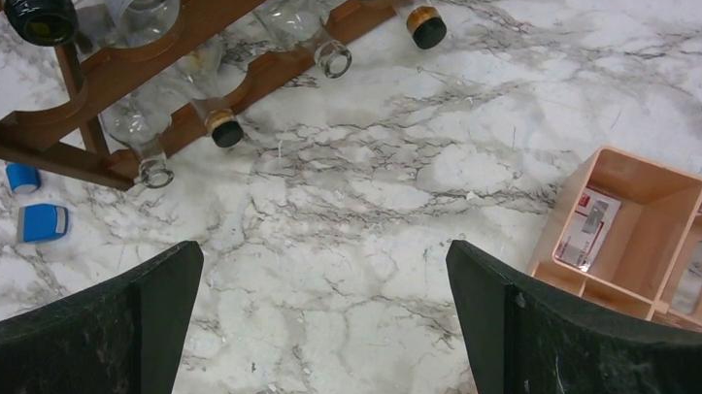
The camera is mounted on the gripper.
Is the bottle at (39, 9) farther from the camera or closer to it than the rack at (16, 138)? Answer in JSON.
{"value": "closer"}
Is the bottle located up or down from the rack at (16, 138), as seen in the picture? Answer in JSON.
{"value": "up"}
Gripper stays still; the rack at (16, 138) moves. Left or right in the image to align? Answer in JSON.
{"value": "right"}
are your jaws left of the bottle? Answer in JSON.
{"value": false}
